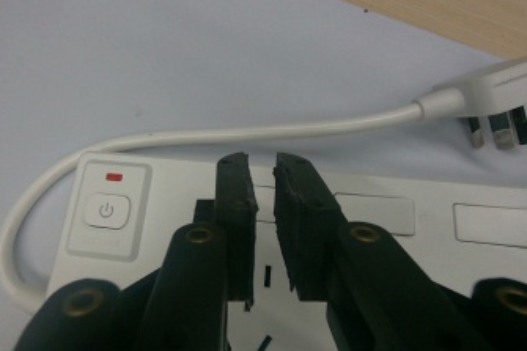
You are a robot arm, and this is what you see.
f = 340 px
The real-world width of the power button is close to 0.012 m.
The real-world distance between the plug at 524,79 and the power strip at 477,232 is approximately 0.061 m.
In the real world, the longest dimension of the power button is about 0.018 m.
